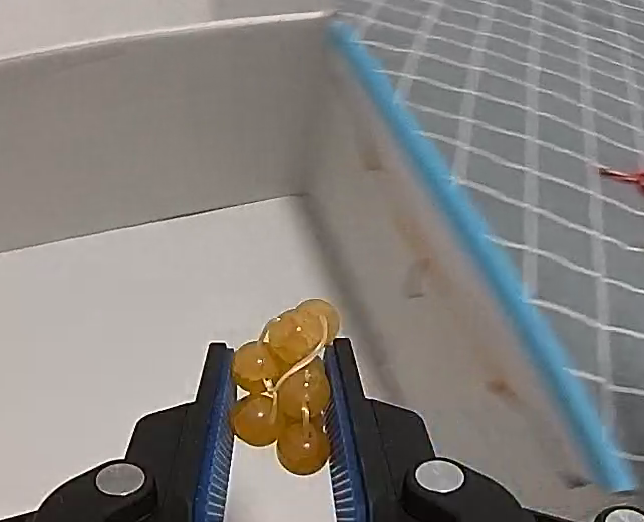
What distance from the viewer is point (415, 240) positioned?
238mm

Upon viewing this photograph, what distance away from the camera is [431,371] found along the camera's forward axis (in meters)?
0.250

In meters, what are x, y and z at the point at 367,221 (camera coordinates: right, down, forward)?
(0.021, -0.018, 0.279)

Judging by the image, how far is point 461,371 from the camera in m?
0.226

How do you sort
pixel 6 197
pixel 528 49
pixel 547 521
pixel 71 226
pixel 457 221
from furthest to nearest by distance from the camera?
pixel 528 49, pixel 71 226, pixel 6 197, pixel 457 221, pixel 547 521

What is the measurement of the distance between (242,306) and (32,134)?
130mm

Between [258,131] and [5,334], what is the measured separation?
0.162m

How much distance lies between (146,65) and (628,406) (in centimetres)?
29.3

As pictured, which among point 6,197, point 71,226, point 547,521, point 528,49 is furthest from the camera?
point 528,49

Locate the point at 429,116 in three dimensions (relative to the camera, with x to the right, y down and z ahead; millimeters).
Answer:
(77, -101, 423)

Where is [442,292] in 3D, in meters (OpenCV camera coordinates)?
(0.045, 0.012, 0.225)

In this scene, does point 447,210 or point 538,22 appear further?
point 538,22

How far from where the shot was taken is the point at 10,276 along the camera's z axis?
0.291 m

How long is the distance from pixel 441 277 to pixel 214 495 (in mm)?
154

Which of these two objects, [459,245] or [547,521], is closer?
[547,521]

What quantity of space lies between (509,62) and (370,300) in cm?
30.7

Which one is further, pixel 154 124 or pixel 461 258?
pixel 154 124

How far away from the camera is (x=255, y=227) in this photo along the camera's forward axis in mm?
335

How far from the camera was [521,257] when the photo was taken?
347 millimetres

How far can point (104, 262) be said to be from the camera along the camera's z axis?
1.003ft

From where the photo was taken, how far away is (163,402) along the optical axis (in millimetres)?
268

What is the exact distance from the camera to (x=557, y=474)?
0.588 feet

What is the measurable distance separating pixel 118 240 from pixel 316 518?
0.174m
